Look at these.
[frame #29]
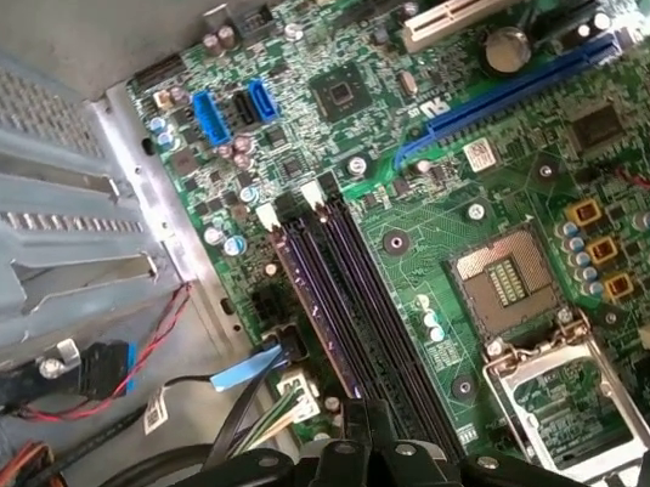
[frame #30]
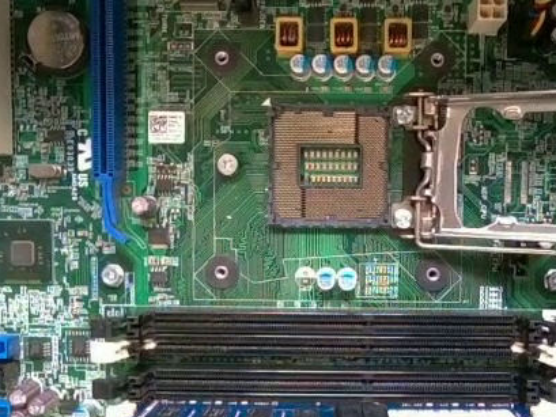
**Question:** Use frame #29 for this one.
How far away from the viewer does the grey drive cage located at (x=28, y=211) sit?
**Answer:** Somewhere near 5.5 inches.

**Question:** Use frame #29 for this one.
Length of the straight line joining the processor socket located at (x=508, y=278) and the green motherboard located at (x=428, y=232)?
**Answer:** They're about 1.7 inches apart.

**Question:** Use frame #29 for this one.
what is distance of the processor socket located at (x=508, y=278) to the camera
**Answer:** It's 8.7 inches away.

